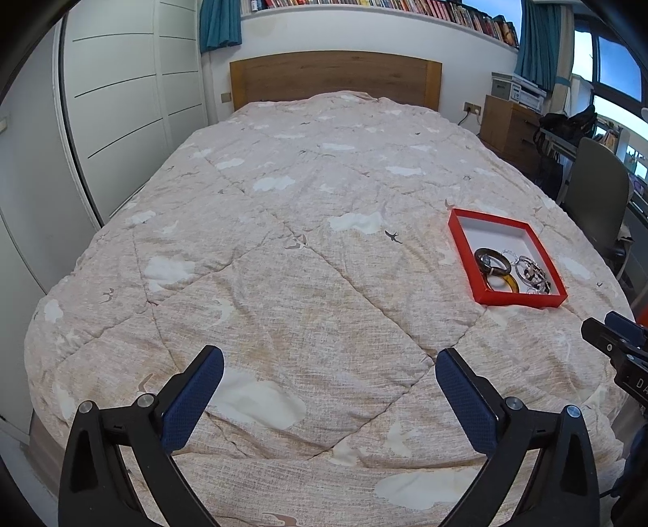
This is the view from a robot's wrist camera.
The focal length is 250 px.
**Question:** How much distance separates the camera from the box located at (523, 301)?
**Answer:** Approximately 29.8 cm.

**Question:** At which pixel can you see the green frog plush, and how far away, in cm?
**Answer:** I can't see the green frog plush here.

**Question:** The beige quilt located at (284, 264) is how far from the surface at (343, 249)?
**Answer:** 9.7 cm

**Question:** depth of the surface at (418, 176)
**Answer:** Maybe 62.5 cm.

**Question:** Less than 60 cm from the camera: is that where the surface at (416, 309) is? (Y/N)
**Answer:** Y

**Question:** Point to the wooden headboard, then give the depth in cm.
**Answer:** (336, 77), 136.5 cm

